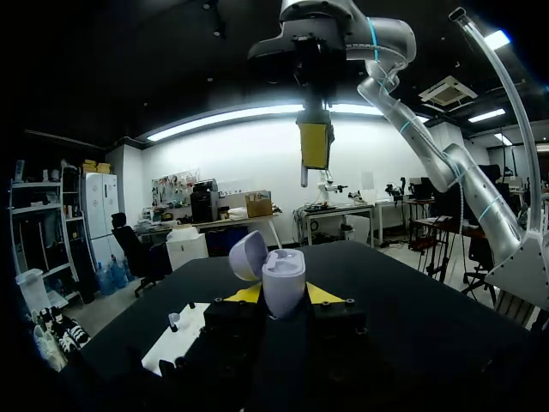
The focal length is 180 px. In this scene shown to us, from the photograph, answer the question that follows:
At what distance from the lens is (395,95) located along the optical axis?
2595 mm

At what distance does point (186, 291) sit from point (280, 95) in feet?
10.39

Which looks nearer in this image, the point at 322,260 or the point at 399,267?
the point at 399,267

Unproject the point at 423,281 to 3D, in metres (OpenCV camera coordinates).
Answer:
(0.285, 0.138, 0.282)

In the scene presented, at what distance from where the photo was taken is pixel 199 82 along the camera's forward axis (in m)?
2.21

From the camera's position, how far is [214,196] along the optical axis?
8.710 feet

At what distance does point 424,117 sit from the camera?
2.66 meters

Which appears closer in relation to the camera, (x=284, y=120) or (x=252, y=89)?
(x=252, y=89)

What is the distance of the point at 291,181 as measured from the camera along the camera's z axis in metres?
3.07

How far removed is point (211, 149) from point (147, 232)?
74.08 inches

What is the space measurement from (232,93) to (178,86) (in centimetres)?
101.3

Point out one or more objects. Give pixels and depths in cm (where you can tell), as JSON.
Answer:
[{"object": "case", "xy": [281, 281], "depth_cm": 8.5}, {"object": "white earbud", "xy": [304, 177]}]

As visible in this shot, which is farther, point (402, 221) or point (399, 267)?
point (402, 221)

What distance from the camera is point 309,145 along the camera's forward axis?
5.43 inches

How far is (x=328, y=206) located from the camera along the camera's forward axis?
2509mm

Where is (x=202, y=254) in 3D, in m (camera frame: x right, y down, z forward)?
(-1.082, 0.493, 2.121)

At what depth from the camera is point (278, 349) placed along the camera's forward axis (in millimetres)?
197

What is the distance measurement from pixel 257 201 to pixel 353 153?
2037 mm
